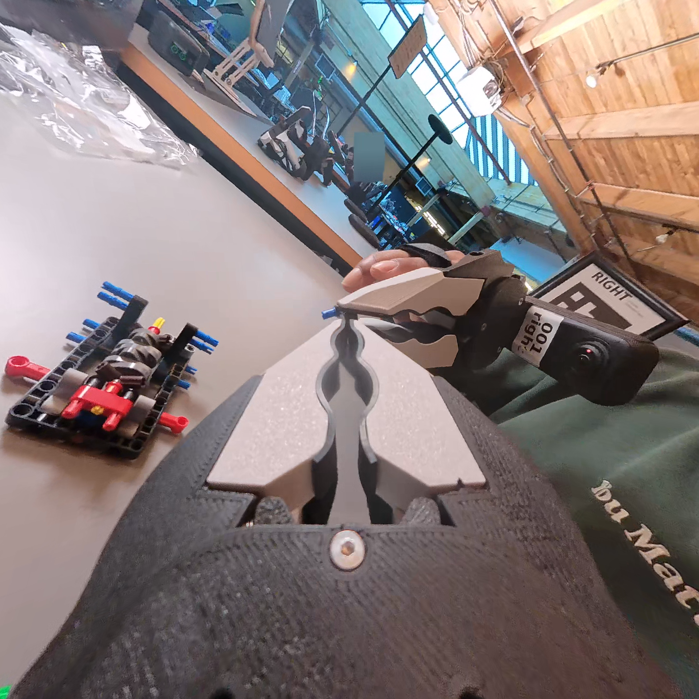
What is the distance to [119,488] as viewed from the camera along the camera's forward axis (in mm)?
147

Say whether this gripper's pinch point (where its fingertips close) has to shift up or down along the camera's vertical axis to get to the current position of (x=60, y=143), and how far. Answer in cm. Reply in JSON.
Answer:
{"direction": "up", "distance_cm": 18.9}

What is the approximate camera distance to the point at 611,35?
2.897 m

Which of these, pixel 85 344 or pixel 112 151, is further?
pixel 112 151

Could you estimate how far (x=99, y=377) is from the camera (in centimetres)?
15.1

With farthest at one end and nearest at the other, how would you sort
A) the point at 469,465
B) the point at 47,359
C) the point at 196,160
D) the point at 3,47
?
the point at 196,160
the point at 3,47
the point at 47,359
the point at 469,465

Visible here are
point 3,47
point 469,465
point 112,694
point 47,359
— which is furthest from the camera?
point 3,47

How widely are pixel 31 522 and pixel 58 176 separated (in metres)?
0.292

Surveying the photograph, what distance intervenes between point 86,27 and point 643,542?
0.813 m

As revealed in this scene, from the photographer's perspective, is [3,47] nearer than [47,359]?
No

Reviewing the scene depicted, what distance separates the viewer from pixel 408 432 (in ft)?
0.252

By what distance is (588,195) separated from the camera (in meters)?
4.510

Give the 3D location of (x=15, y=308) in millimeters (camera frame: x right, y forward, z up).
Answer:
(-191, 167, 23)

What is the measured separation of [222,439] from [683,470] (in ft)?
1.074

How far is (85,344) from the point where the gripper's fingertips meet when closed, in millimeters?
157

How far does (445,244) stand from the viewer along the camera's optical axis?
1.289 meters

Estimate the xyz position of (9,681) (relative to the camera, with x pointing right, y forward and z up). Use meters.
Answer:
(-0.110, 0.095, -0.108)

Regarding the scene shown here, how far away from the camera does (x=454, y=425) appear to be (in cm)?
7.9

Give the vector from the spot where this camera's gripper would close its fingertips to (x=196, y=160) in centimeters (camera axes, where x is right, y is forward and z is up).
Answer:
(-27.5, 37.2, 32.5)

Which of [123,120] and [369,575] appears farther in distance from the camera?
[123,120]

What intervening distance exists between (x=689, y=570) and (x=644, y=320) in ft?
2.070

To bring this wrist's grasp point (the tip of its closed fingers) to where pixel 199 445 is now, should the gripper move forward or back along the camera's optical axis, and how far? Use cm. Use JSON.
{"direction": "back", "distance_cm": 8.0}

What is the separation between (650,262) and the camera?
4.263m

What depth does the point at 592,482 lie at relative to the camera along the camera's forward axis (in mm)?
244

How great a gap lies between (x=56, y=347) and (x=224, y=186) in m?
0.476

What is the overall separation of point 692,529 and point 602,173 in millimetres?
5913

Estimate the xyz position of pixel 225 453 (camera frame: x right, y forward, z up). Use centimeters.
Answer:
(-3.0, 7.1, -2.5)
